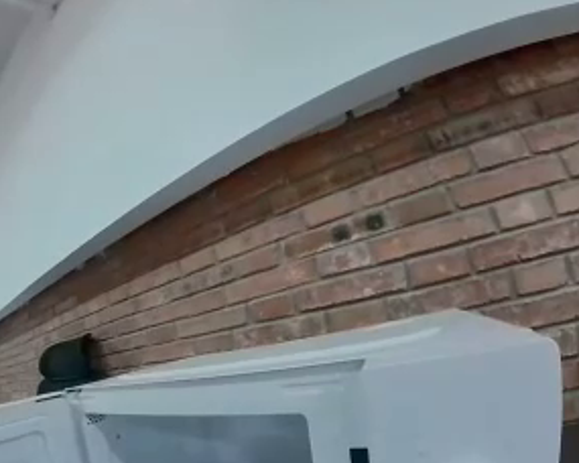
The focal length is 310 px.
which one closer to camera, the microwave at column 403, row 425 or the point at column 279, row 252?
The microwave at column 403, row 425
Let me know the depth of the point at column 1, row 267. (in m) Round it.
1.14 m
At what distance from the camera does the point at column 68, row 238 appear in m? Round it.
0.89 m
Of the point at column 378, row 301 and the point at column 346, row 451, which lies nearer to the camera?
The point at column 346, row 451
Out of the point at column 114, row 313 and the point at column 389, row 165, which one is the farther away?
The point at column 114, row 313
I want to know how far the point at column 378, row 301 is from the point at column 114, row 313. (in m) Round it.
0.84 m
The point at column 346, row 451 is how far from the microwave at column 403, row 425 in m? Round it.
0.05 m
